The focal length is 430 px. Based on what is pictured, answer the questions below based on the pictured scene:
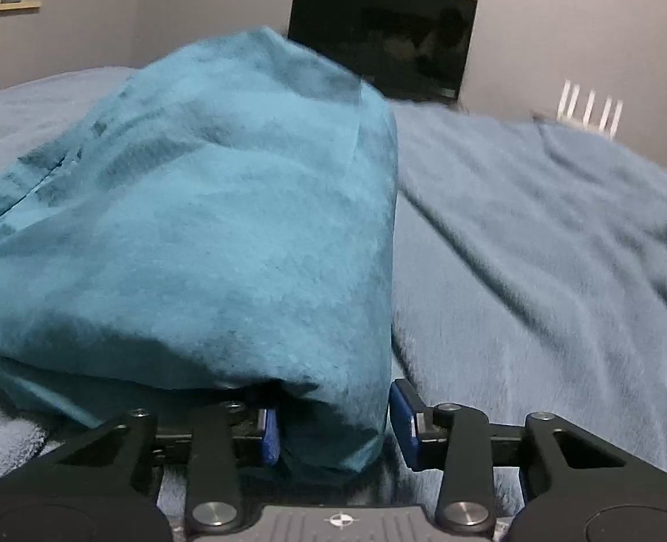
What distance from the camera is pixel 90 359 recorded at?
5.14 inches

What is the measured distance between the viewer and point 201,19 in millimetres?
2059

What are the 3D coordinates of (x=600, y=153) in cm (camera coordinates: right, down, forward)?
(52.8, -23.9, 73.7)

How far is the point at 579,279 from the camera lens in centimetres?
33.4

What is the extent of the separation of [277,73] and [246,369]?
0.28 metres

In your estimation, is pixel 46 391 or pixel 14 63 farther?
pixel 14 63

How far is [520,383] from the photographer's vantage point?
218 mm

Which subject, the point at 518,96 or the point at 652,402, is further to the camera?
the point at 518,96

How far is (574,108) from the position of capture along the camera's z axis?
5.421 feet

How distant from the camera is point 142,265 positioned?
139 millimetres

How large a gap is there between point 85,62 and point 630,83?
110.89 inches

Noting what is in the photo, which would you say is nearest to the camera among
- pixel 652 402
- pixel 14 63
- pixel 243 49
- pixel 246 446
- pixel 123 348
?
pixel 246 446

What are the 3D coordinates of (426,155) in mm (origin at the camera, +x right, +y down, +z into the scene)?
(132, -165, 603)

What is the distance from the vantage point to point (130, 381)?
0.396ft

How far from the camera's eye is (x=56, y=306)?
13.4 cm

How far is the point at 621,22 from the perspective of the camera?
1.42 m

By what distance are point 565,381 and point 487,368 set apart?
5.6 centimetres

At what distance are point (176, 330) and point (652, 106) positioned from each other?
2.18 m

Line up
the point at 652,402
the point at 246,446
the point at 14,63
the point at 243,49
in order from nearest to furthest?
the point at 246,446
the point at 652,402
the point at 243,49
the point at 14,63

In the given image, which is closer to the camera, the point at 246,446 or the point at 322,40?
the point at 246,446

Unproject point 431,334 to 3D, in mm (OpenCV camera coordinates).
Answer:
(56, 36, 245)

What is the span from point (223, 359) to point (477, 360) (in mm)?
164

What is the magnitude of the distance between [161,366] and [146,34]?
107.93 inches
